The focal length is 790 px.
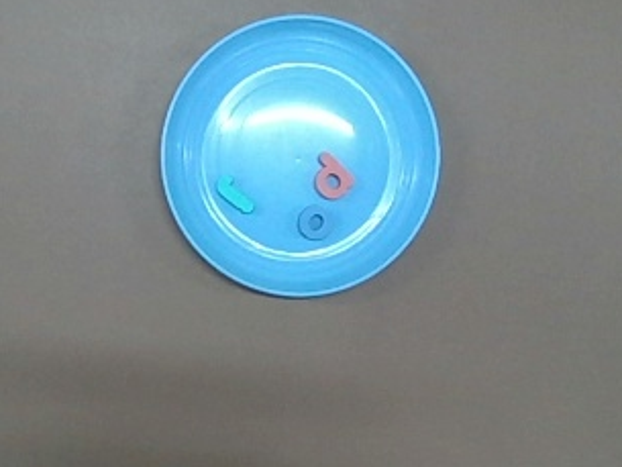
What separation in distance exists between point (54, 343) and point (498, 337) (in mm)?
334

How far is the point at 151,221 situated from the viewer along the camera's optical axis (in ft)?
1.87

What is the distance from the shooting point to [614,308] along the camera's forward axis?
0.63 m

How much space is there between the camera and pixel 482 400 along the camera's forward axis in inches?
24.33

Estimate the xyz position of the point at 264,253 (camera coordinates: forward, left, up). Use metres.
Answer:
(0.576, 0.035, -0.015)

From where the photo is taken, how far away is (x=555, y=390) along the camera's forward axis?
62.7cm

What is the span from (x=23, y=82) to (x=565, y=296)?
434 mm

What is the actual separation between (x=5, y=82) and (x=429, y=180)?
311 mm

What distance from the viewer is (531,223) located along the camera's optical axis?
2.018ft

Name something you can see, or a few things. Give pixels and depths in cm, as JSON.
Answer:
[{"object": "blue plate", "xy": [286, 127], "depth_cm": 57.6}]

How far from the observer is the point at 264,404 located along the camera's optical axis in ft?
1.94

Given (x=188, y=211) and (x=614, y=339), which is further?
(x=614, y=339)

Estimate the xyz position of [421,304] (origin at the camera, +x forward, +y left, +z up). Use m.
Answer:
(0.606, -0.081, -0.054)

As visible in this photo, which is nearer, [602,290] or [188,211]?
[188,211]

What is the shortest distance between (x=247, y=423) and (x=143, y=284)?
0.13m

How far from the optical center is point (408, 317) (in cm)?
60.5

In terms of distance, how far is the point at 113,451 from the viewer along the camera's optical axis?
575 millimetres

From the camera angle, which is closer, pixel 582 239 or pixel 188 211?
pixel 188 211
